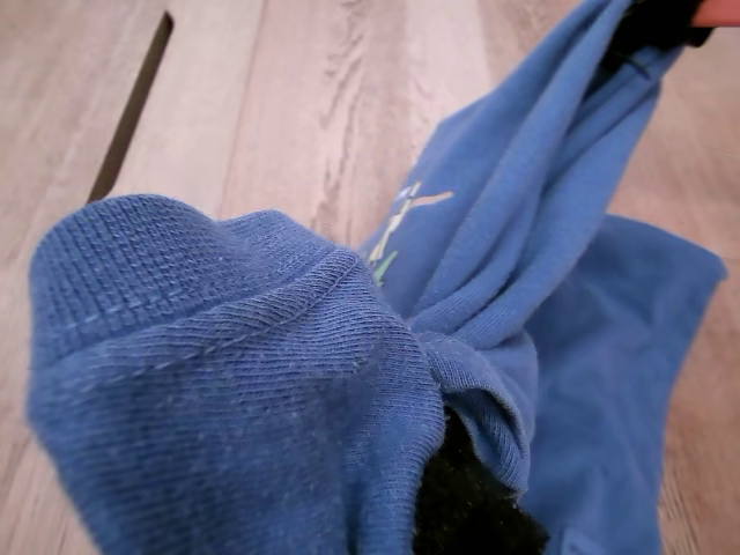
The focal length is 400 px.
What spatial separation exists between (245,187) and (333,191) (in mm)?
59

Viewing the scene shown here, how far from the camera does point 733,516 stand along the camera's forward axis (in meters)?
0.194

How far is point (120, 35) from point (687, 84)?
1.576 feet

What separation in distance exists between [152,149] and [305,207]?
0.384 feet

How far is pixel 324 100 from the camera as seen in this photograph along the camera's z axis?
1.017 ft

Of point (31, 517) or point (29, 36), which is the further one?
point (29, 36)

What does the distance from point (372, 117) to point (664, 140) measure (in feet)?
0.749

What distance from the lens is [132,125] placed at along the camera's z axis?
286 millimetres

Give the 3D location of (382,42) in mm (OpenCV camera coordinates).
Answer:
(8, -198, 344)

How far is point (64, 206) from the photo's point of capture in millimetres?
253

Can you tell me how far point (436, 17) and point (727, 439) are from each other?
37.9cm

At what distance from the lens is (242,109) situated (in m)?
0.300

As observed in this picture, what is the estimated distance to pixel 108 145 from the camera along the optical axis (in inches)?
10.88

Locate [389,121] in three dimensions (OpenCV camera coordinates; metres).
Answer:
(0.013, -0.115, 0.304)

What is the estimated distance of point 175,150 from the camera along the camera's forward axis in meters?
0.279

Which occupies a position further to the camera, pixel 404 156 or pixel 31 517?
pixel 404 156

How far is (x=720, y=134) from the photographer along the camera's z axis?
31.9 centimetres

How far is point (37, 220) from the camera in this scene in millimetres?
247

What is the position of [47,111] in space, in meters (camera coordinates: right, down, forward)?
(-0.233, -0.116, 0.285)

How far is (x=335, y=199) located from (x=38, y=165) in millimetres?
198

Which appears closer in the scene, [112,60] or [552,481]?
[552,481]
